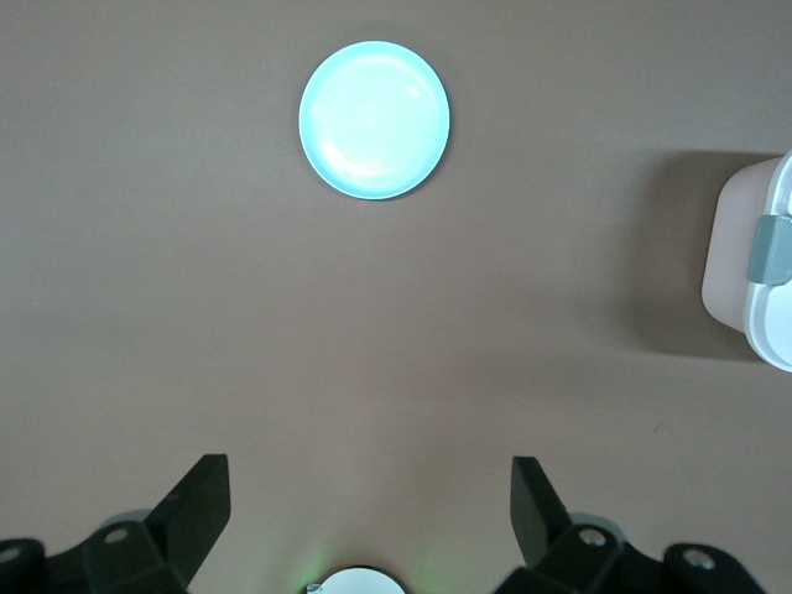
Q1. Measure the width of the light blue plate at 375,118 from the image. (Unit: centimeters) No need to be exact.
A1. 18 centimeters

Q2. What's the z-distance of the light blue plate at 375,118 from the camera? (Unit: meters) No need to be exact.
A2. 0.59 meters

